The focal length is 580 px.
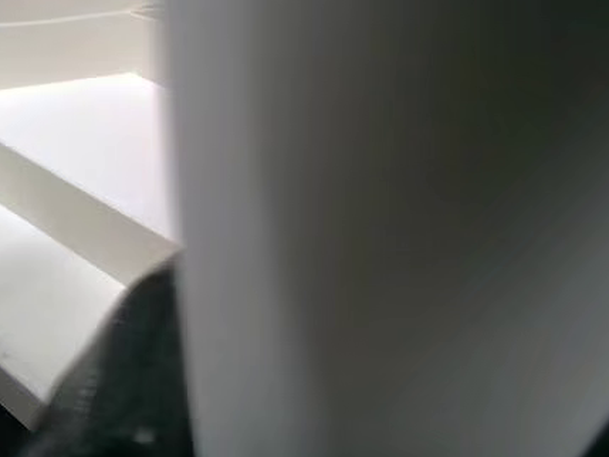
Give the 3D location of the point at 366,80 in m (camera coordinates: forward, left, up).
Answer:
(0.048, -0.005, 0.013)

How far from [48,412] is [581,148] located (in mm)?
59

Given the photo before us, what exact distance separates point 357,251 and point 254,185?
0.01 metres

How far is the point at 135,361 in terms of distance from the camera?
6.3 cm

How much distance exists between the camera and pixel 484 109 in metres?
0.05

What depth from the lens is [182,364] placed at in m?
0.06

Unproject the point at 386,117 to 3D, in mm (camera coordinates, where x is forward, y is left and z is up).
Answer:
(49, -7, 10)

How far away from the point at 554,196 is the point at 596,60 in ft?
0.04

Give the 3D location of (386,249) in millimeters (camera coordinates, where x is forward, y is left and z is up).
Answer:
(55, -8, -2)

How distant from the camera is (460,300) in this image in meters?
0.06

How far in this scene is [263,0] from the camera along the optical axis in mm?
49

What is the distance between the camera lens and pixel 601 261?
63 millimetres

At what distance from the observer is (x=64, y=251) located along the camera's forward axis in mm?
155

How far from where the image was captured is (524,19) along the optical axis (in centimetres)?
4.6

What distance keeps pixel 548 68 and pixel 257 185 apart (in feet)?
0.09

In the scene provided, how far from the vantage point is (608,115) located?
5.2 centimetres
